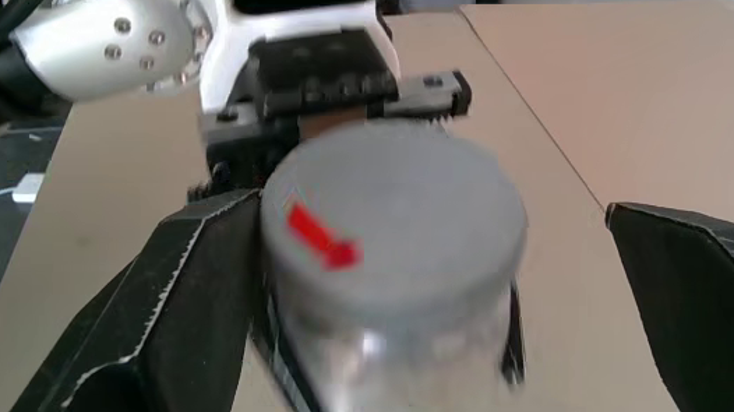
Can you estimate how wide the round grey lid actually is?
1.8 inches.
What's the distance to the round grey lid from the camera position?
3.8 inches.
